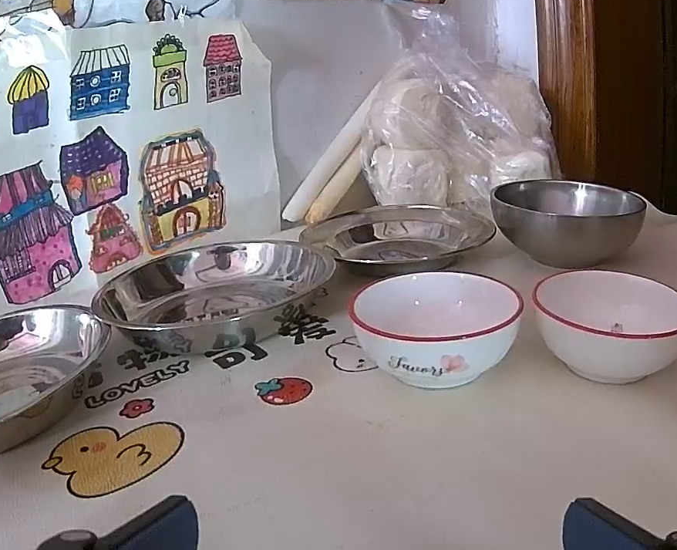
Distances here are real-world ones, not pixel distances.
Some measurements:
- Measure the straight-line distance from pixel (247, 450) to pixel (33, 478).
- Roughly 0.109 metres.
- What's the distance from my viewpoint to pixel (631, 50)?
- Roughly 0.654 metres.
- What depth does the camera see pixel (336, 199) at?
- Roughly 0.590 metres.
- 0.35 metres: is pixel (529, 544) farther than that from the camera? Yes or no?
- No.
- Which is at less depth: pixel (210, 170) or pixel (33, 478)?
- Pixel (33, 478).
